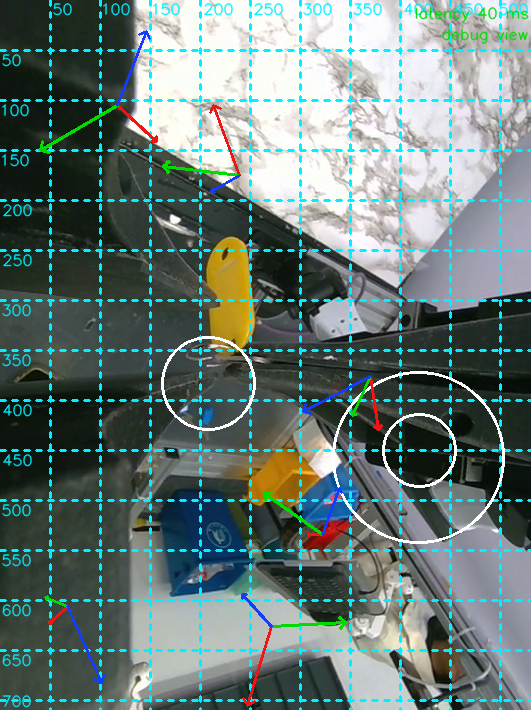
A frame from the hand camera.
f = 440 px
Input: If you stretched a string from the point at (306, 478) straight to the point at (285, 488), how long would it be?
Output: 2.9 in
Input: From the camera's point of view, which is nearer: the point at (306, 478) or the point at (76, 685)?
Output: The point at (76, 685)
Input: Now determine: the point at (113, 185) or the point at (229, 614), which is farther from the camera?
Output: The point at (229, 614)
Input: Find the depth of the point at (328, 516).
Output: 48.2 in
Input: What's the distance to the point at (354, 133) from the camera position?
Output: 24.5 in
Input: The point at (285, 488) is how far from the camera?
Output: 45.4 in
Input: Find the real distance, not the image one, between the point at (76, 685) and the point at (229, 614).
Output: 110.9 in
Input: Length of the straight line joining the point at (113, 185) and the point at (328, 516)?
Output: 50.1 in
